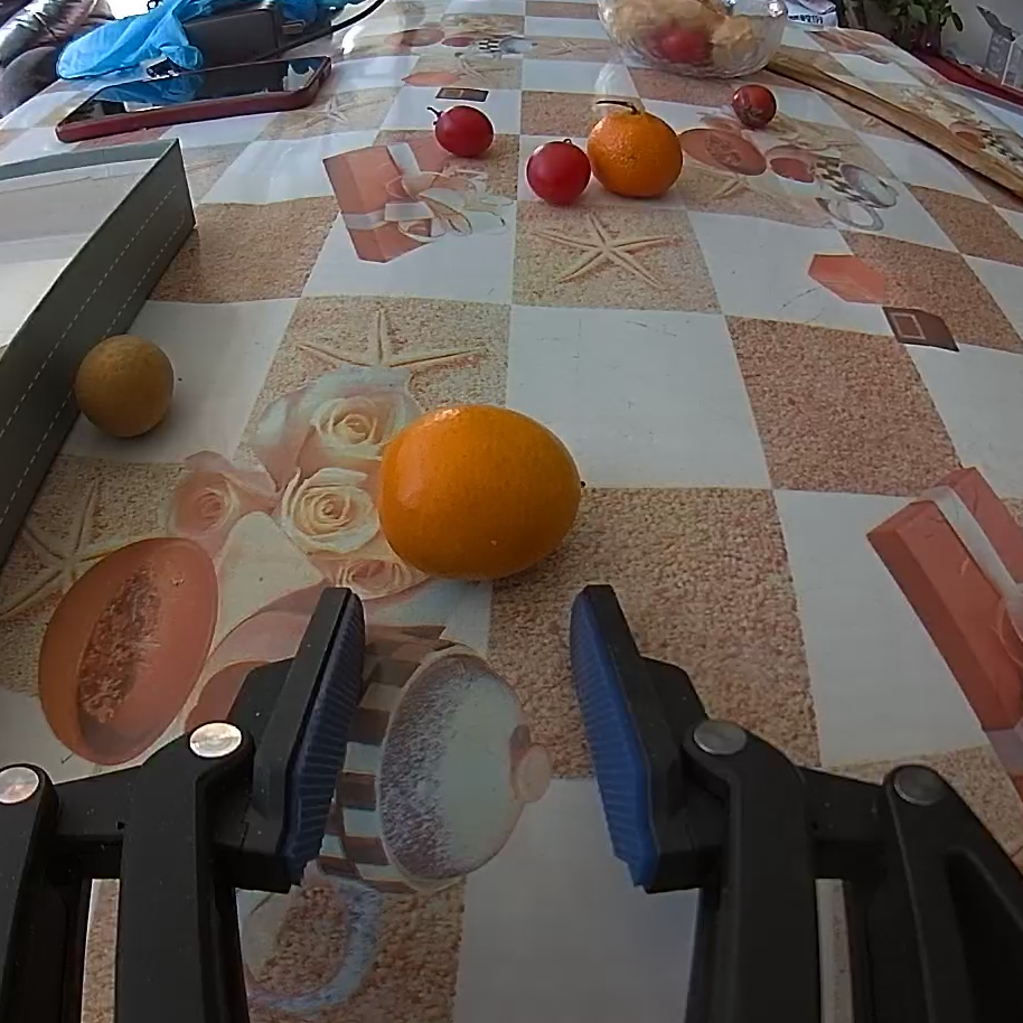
Since the phone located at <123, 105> won't move, the large orange located at <478, 495> must go to the left in the image to meet it.
In the image, the round brown fruit located at <123, 378> is, relative to the large orange located at <478, 495>, on the left.
Against the large orange located at <478, 495>, in depth from the camera, the phone is farther.
Against the phone, in depth from the camera, the round brown fruit located at <123, 378> is closer.
